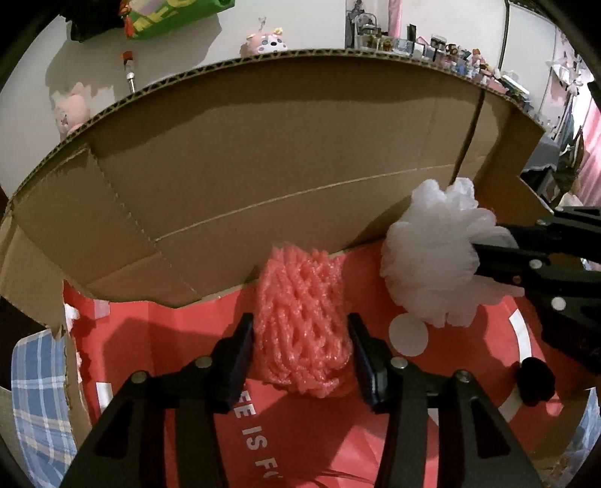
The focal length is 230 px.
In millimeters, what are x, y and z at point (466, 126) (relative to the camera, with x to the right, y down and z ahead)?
(113, -92, 107)

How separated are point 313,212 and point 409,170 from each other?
0.07 metres

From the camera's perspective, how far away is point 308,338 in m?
0.10

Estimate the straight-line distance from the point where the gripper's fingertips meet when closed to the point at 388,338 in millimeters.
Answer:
62

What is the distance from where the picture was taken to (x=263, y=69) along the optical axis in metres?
0.06

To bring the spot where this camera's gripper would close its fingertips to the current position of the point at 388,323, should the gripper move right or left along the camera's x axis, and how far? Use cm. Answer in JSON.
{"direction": "right", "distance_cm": 6.0}

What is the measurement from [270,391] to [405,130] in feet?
0.56

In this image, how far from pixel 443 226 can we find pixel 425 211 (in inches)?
0.56

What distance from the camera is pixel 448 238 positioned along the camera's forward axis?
0.11 m

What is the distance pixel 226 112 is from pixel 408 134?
0.10 m

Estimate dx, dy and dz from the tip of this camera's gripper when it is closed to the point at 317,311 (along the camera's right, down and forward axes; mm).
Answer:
(7, -12, -31)

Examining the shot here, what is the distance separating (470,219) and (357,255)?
0.09 m

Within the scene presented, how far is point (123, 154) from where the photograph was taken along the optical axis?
0.200 ft

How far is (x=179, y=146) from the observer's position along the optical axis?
7.1 cm

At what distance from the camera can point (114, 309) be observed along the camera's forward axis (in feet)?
0.37

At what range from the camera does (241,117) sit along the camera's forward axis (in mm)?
72

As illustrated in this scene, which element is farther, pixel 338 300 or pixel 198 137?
pixel 338 300

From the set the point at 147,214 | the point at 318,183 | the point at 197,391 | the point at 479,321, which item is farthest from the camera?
the point at 479,321

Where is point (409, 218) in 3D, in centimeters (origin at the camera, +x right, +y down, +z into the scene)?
(6.5, -2.6, 12.7)

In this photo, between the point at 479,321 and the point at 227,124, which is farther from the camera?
the point at 479,321

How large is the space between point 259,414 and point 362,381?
0.08 meters

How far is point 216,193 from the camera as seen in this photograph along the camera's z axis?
96 millimetres

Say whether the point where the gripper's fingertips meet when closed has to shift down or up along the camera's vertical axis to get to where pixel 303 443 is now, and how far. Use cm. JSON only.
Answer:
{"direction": "down", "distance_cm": 7.3}

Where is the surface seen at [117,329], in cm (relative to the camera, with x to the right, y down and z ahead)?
(-11.7, 4.4, 10.8)

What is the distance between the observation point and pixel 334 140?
9.5cm

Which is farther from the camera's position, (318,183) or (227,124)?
(318,183)

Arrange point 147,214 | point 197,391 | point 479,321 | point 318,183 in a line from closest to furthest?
point 197,391 < point 147,214 < point 318,183 < point 479,321
